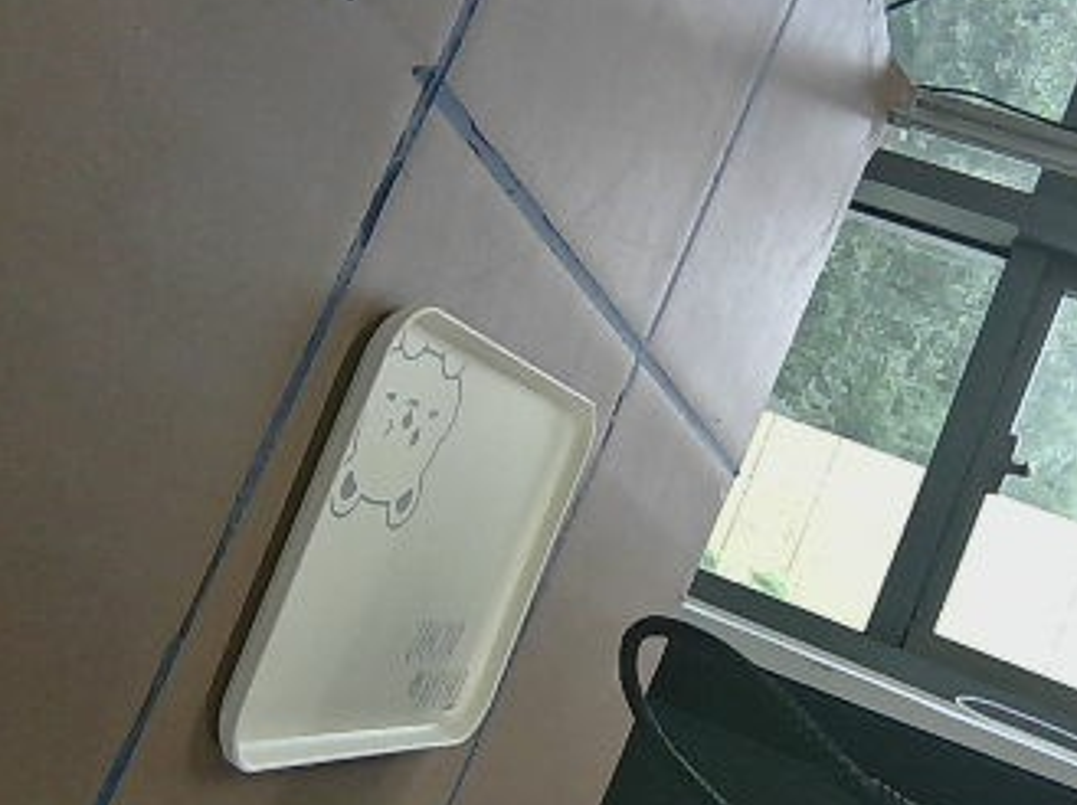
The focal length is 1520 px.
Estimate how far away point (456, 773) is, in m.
0.964
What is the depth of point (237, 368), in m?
0.575
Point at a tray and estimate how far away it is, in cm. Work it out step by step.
Position in the image: (453, 459)
Edges: (331, 760), (498, 347)
Apparent span = √((498 − 331)² + (760 − 347)²) = 445 px
True span ≈ 22.5 cm
Depth = focal length × true span ÷ apparent span = 1520 × 22.5 ÷ 445 = 76.9 cm
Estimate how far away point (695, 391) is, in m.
1.179
